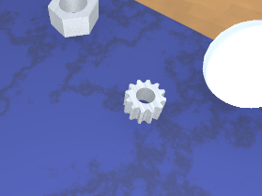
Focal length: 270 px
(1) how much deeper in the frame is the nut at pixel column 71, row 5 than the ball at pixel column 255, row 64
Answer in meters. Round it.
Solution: 0.08 m
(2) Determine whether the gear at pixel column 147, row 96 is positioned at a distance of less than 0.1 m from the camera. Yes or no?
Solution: no
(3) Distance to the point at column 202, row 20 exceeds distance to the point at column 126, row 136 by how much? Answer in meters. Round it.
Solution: 0.07 m
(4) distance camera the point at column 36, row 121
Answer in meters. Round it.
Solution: 0.19 m
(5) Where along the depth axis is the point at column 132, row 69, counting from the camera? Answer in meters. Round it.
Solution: 0.23 m
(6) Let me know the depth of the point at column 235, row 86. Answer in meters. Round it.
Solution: 0.18 m
